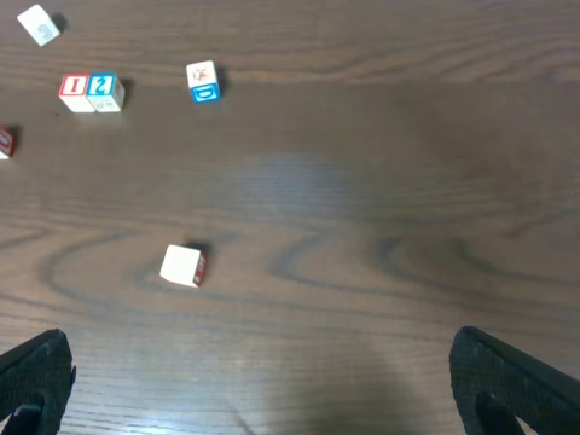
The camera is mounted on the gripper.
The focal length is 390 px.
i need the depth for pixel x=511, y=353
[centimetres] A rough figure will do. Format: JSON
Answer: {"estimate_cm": 8}
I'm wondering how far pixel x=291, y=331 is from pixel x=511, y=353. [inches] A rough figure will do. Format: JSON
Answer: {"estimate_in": 11}
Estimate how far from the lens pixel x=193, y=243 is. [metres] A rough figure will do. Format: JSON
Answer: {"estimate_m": 0.38}
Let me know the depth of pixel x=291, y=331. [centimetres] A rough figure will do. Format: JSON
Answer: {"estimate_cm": 36}
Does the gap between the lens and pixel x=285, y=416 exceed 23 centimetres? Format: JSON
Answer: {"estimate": true}
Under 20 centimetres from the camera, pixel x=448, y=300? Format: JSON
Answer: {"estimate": false}
